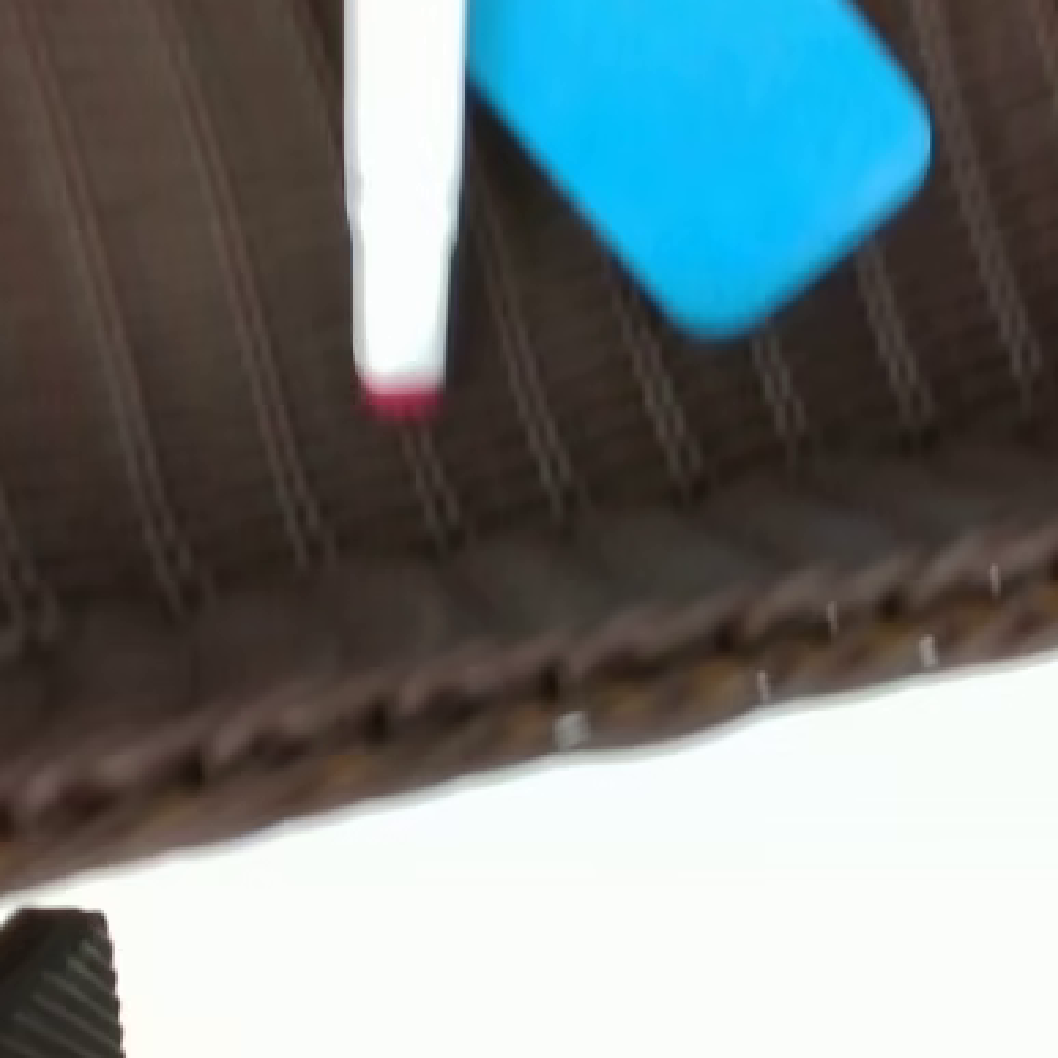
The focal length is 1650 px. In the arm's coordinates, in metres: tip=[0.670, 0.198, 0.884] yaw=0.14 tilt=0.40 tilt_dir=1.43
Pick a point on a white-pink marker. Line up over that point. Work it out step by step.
White-pink marker: at (403, 140)
Spot straight below the gripper: (516, 705)
Offset right in the image ≈ -0.017 m
Offset up in the image ≈ 0.087 m
Image right, in the arm's axes = (cos(yaw), sin(yaw)) = (cos(0.14), sin(0.14)) = (0.990, 0.140)
Image up, in the arm's axes = (-sin(yaw), cos(yaw)) = (-0.140, 0.990)
Move = offset right * image right + offset up * image up = -0.017 * (0.990, 0.140) + 0.087 * (-0.140, 0.990) = (-0.029, 0.084) m
Target = tip + move = (0.670, 0.198) + (-0.029, 0.084) = (0.641, 0.282) m
Distance to move = sqrt((-0.029)^2 + 0.084^2) = 0.089 m
Lined up before the move (within 0.02 m)? 0.089 >= 0.02, so no
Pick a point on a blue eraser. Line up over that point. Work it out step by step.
Blue eraser: at (660, 99)
Spot straight below the gripper: (516, 705)
Offset right in the image ≈ 0.020 m
Offset up in the image ≈ 0.094 m
Image right, in the arm's axes = (cos(yaw), sin(yaw)) = (cos(0.14), sin(0.14)) = (0.990, 0.140)
Image up, in the arm's axes = (-sin(yaw), cos(yaw)) = (-0.140, 0.990)
Move = offset right * image right + offset up * image up = 0.020 * (0.990, 0.140) + 0.094 * (-0.140, 0.990) = (0.007, 0.096) m
Target = tip + move = (0.670, 0.198) + (0.007, 0.096) = (0.677, 0.294) m
Distance to move = sqrt(0.007^2 + 0.096^2) = 0.096 m
Lined up before the move (within 0.02 m)? 0.096 >= 0.02, so no
